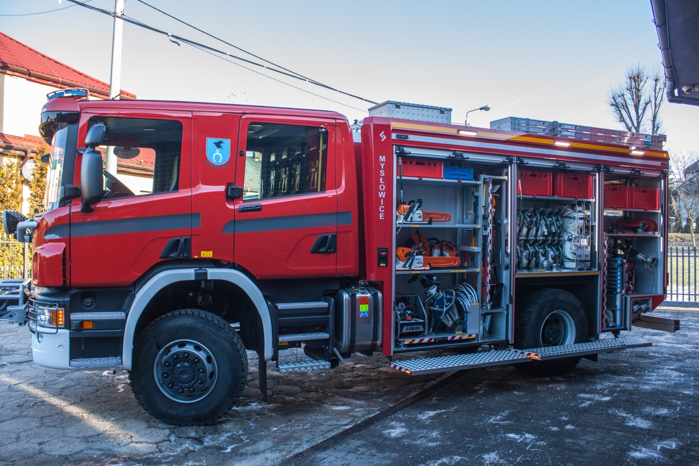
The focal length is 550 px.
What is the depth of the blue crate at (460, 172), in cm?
629.7
